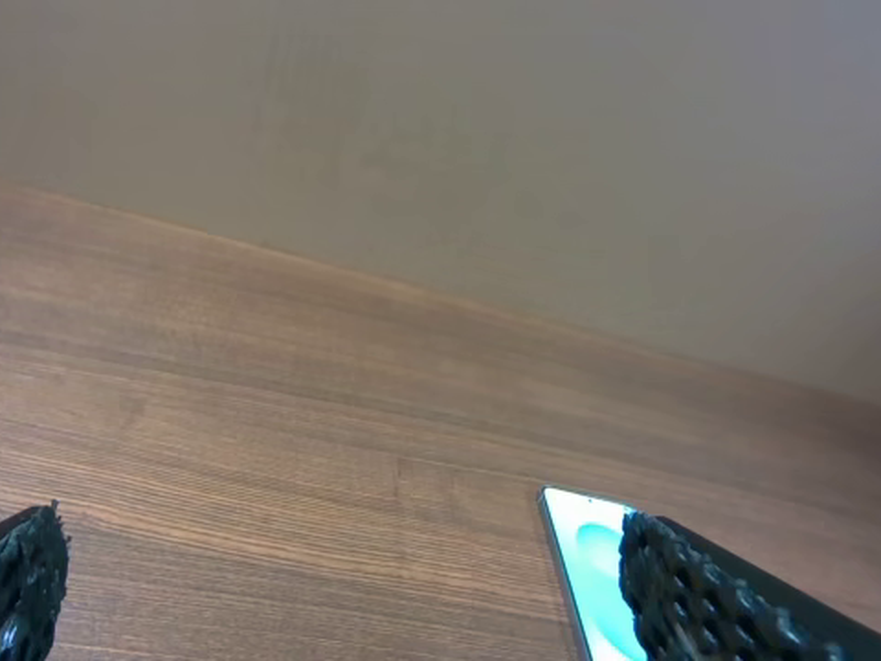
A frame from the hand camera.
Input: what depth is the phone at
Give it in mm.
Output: 381 mm
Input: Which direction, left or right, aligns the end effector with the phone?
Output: Right
